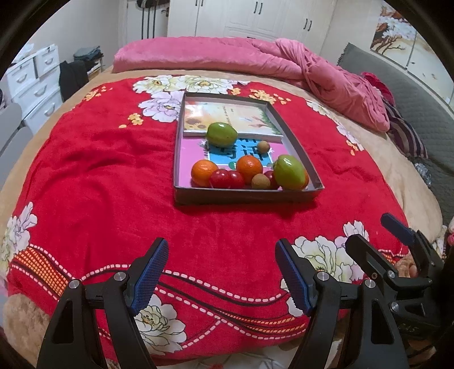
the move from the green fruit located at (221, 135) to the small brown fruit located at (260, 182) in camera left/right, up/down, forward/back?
5.2 centimeters to the right, 8.0 centimeters down and 5.0 centimeters back

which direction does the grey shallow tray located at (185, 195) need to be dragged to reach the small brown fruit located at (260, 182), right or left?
Right

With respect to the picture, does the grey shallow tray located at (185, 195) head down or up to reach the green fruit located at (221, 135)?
Up

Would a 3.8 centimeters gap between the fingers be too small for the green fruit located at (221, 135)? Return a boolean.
True

